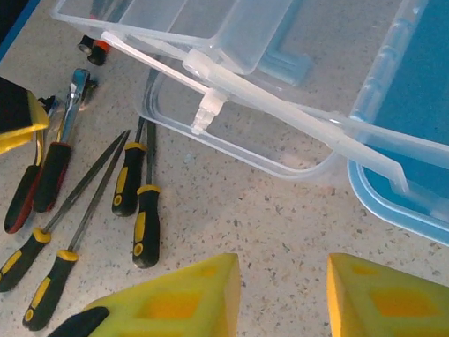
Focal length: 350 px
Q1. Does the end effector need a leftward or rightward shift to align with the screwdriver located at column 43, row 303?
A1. left

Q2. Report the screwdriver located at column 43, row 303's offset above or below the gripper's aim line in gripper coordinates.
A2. 15.6 centimetres down

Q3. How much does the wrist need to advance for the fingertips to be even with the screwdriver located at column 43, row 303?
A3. 11.3 centimetres

